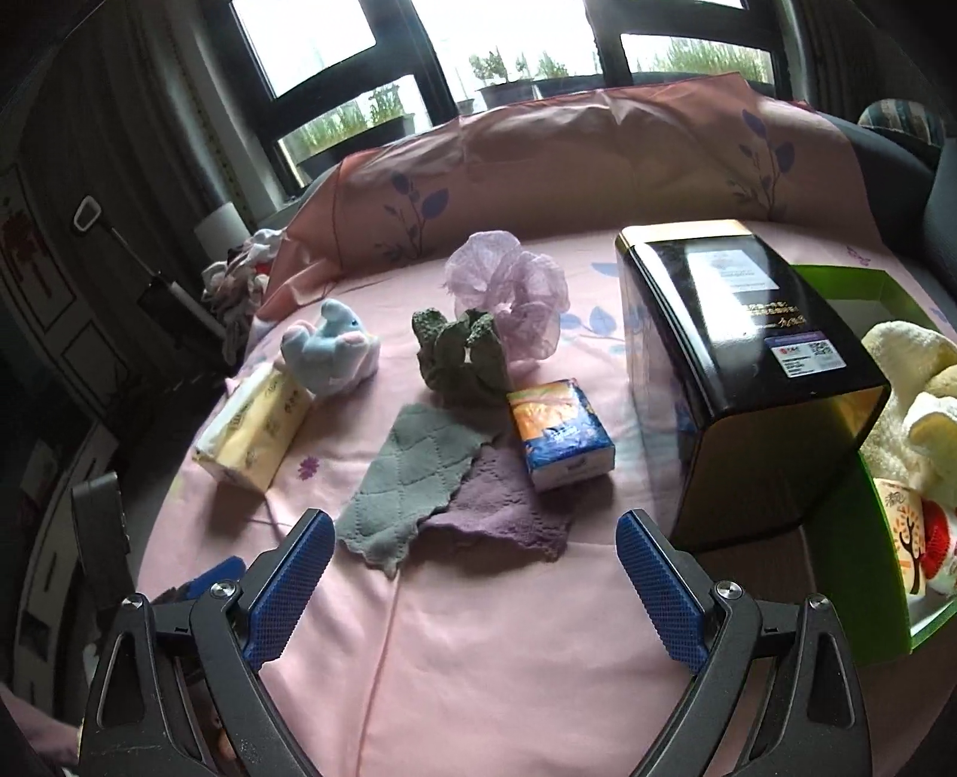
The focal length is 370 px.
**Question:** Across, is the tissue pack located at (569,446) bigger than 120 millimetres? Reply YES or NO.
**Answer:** NO

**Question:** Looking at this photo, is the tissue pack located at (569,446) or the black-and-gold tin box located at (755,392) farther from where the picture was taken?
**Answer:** The tissue pack

